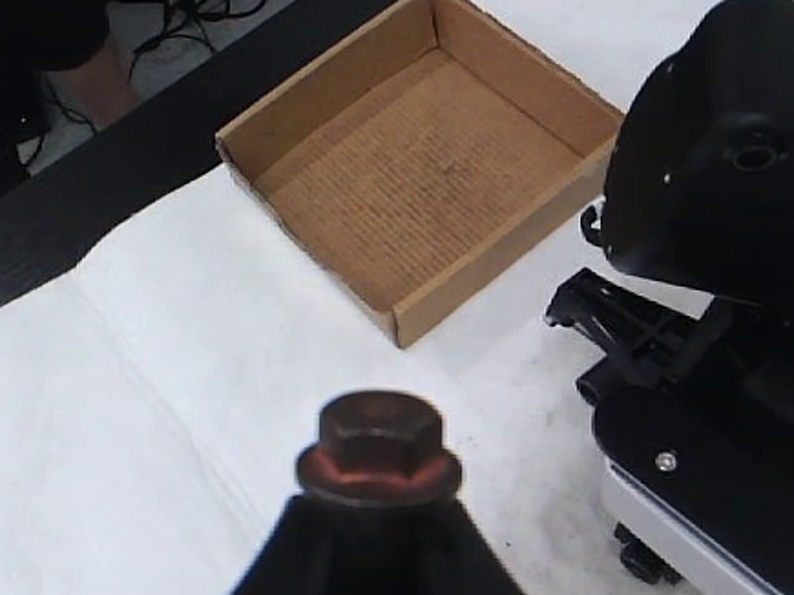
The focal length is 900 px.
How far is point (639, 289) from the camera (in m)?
0.442
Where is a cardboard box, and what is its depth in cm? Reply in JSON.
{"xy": [418, 165], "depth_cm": 50.0}
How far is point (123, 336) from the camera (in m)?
0.475
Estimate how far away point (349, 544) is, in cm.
10.3
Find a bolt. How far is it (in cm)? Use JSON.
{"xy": [375, 449], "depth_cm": 10.4}
